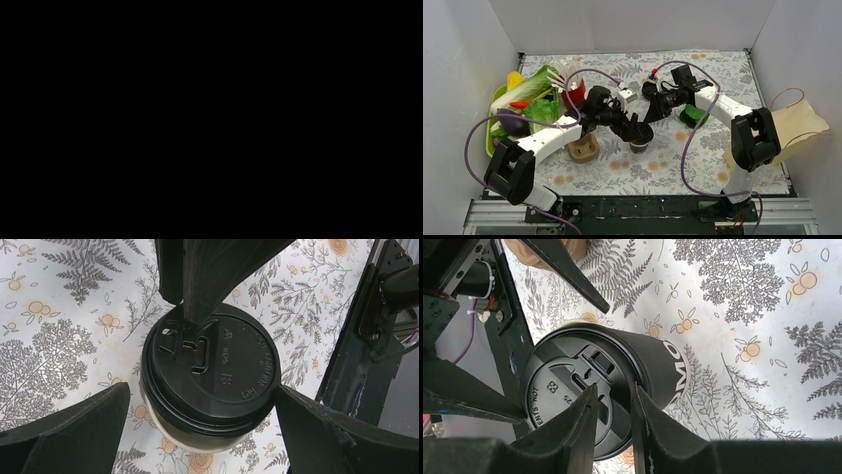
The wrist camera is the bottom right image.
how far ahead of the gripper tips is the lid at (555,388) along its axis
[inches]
0.7 inches
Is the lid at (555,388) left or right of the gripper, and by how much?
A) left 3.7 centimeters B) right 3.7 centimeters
A
